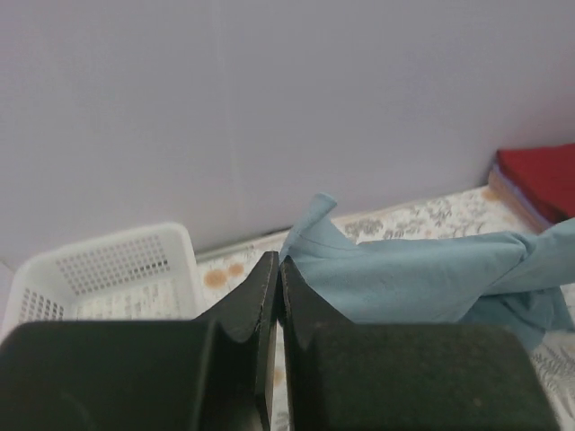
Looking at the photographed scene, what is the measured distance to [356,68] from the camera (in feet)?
1.67

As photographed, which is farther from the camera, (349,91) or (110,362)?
(349,91)

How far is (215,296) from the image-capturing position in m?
0.61

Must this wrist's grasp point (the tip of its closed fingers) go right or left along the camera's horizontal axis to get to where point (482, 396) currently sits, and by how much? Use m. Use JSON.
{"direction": "right", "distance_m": 0.019}

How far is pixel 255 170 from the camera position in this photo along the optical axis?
1.931 feet

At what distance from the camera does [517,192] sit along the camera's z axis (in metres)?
0.71

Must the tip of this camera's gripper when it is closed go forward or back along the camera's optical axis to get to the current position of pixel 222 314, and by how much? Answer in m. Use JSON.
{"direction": "back", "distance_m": 0.067}

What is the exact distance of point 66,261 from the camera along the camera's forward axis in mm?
561

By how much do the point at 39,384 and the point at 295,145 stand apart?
1.849 feet

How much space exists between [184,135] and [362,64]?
10.85 inches

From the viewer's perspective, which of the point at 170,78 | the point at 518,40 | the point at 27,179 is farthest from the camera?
the point at 518,40

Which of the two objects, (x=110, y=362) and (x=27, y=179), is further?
(x=27, y=179)

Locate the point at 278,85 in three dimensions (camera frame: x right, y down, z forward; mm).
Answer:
(-2, -186, 492)

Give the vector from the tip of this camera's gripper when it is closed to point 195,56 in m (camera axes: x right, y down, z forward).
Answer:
(-0.103, -0.218, 0.281)

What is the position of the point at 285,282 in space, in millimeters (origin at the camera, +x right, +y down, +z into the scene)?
(1, 20, 108)

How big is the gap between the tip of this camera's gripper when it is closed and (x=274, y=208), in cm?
52.1

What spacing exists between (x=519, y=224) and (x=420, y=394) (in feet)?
2.71

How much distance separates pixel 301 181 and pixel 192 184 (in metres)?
0.19

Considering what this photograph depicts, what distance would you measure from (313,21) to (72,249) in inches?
19.47

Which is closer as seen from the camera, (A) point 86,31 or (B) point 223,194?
(A) point 86,31

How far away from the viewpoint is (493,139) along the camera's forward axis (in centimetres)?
71.5

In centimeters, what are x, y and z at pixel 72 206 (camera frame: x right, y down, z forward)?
(-31.6, -1.8, 53.0)

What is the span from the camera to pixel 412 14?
0.48m

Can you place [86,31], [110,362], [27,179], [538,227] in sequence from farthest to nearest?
[538,227], [27,179], [86,31], [110,362]

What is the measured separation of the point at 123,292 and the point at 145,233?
12.6 centimetres

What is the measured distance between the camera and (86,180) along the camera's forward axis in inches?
19.90

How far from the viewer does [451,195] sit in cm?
76.5
